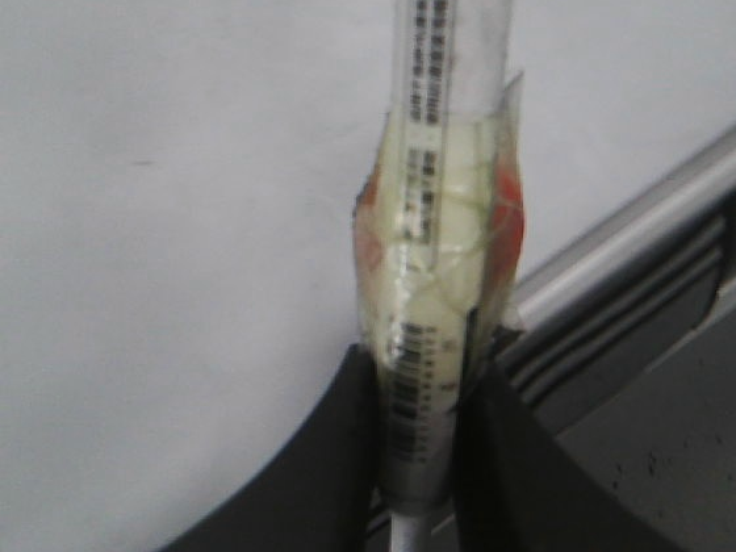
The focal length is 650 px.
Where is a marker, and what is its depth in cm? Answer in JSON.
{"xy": [440, 174], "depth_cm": 8.4}
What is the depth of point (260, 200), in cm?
17.8
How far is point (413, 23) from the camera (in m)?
0.078
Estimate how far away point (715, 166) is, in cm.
21.7
